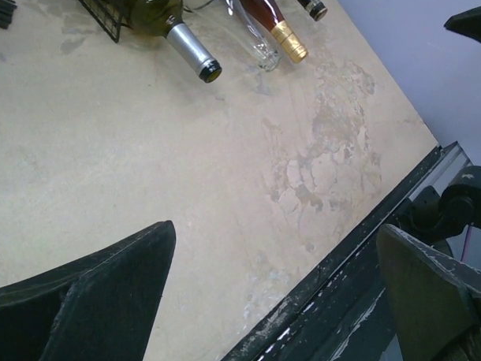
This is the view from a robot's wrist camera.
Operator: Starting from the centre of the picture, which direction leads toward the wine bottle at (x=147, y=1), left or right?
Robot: Left.
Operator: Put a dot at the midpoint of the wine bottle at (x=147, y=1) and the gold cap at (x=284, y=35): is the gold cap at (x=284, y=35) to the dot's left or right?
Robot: Right.
